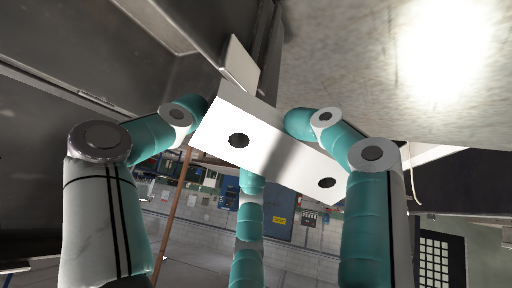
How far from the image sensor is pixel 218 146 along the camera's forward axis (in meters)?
0.109

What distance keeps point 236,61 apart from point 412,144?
152.7 cm

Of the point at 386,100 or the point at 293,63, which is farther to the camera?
the point at 386,100

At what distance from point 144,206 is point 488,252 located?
1076.9 cm

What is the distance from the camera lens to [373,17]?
22.7cm

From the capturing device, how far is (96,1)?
0.255 m

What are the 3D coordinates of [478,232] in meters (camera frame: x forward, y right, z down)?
(2.307, 2.368, 0.942)

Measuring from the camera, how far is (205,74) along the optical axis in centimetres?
31.4

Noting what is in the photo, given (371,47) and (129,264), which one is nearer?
(129,264)

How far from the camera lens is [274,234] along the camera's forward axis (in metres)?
8.360

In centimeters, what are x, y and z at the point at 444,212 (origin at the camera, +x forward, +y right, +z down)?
(101.0, 87.8, 31.9)

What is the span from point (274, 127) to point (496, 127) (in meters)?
0.515

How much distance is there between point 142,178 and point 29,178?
20.271 ft

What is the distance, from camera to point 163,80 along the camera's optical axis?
341 mm

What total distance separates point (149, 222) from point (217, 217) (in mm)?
3163

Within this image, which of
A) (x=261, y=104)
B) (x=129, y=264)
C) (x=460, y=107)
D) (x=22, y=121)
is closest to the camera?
(x=129, y=264)

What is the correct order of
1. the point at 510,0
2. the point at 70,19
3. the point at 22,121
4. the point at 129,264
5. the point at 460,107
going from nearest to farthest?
the point at 129,264 < the point at 510,0 < the point at 70,19 < the point at 22,121 < the point at 460,107

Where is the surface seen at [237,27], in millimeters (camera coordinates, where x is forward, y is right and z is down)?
(169, -14, -91)

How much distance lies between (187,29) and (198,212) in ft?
32.496

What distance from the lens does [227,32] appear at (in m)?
0.157

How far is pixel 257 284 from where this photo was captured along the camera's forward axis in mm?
92

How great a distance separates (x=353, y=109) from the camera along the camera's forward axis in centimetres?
42.8

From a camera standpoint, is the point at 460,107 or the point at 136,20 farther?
the point at 460,107
